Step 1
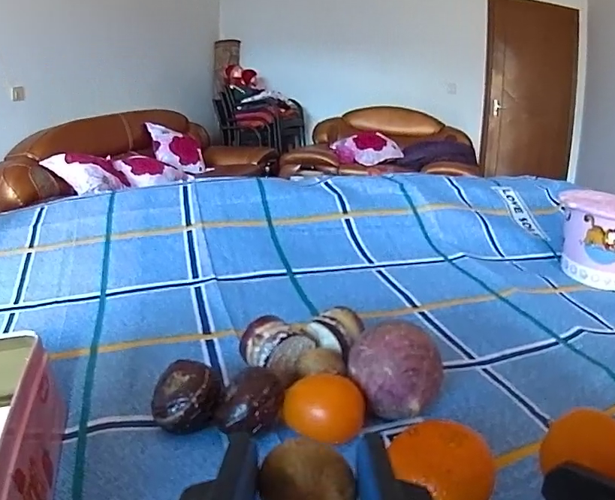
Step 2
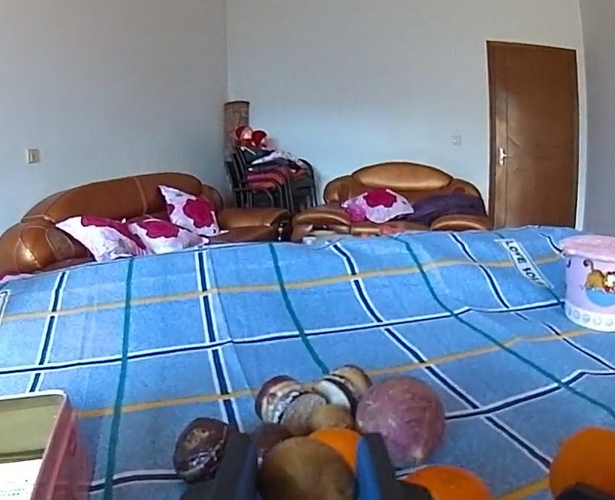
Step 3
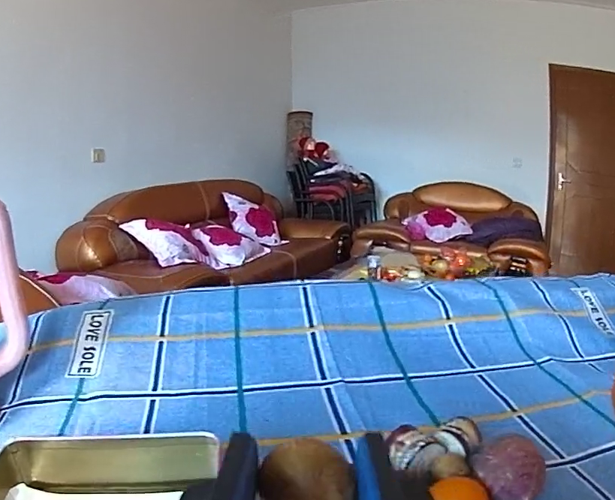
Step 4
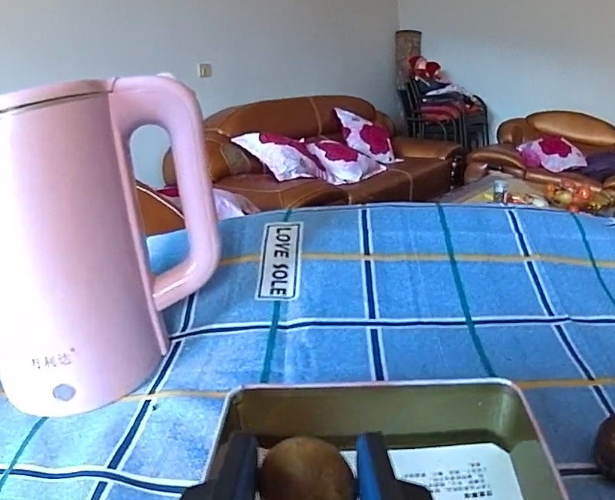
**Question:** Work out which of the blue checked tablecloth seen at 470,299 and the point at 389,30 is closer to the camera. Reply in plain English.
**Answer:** The blue checked tablecloth seen at 470,299 is nearer the lens.

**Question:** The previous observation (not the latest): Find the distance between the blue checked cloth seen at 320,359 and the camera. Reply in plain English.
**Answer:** The camera is 0.44 metres from the blue checked cloth seen at 320,359.

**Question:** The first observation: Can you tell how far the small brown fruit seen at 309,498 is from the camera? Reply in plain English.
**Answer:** I'd estimate 0.10 metres.

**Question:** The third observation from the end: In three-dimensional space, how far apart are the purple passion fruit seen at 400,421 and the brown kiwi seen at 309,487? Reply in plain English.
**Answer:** About 0.12 metres apart.

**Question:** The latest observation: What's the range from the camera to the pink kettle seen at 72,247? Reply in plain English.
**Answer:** I'd say 0.26 metres.

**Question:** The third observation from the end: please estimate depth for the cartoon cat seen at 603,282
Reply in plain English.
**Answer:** It's about 0.39 metres away.

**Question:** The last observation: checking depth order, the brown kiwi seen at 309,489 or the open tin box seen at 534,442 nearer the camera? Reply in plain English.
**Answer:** The nearer one is the brown kiwi.

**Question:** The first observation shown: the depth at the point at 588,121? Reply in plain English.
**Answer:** 3.62 metres from the camera.

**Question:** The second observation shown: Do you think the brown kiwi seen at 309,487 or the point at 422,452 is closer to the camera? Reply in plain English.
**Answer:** The brown kiwi seen at 309,487 sits closer.

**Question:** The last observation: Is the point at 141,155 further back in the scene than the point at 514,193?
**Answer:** yes

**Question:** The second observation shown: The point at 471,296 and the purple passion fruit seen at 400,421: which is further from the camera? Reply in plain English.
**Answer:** My answer is the point at 471,296.

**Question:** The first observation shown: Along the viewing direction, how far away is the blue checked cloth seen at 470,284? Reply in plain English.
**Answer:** The depth is 0.38 metres.

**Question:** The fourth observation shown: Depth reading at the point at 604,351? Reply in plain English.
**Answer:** The camera is 0.30 metres from the point at 604,351.

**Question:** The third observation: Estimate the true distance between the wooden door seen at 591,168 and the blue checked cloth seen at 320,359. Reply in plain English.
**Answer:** My estimate is 4.35 metres.

